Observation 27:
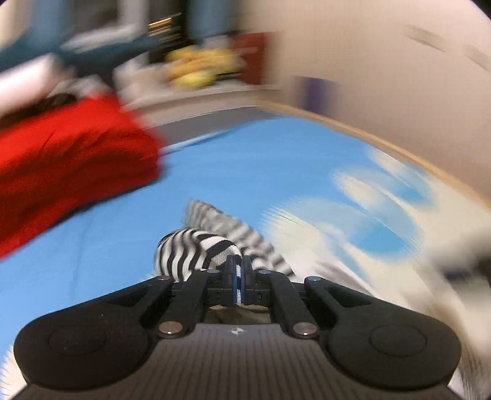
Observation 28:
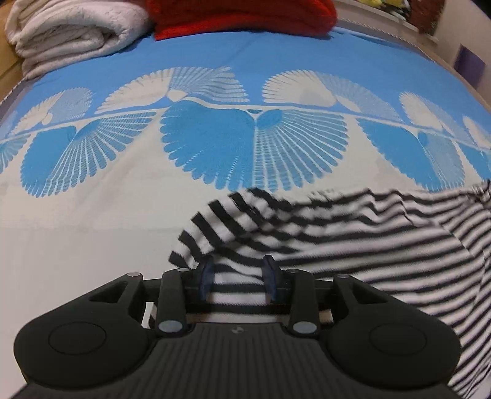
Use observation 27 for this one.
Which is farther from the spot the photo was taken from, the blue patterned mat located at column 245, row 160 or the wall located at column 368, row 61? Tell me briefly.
My answer is the wall.
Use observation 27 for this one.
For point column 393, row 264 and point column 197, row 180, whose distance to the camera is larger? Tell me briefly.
Point column 197, row 180, I'd say.
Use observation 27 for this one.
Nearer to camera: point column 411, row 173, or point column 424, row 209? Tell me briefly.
Point column 424, row 209 is the nearer one.
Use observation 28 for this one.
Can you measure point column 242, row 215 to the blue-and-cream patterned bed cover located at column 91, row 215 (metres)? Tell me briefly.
Estimated: 0.179 m.
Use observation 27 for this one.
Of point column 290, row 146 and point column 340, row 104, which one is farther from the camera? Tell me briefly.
Looks like point column 340, row 104.
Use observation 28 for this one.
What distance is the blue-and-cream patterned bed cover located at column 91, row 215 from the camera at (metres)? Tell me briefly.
The blue-and-cream patterned bed cover located at column 91, row 215 sits about 0.219 m away.
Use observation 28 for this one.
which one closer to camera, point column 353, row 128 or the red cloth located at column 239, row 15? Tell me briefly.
Point column 353, row 128 sits closer.
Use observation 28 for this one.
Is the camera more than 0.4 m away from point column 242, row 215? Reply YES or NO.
NO.
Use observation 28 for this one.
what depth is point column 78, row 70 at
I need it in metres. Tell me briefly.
About 0.458 m from the camera.
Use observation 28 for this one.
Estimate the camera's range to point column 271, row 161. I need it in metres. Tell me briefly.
Estimated at 0.263 m.
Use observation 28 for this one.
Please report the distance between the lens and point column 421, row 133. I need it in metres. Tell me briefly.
0.323 m, roughly.
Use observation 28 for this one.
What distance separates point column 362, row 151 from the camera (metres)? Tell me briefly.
The depth is 0.283 m.
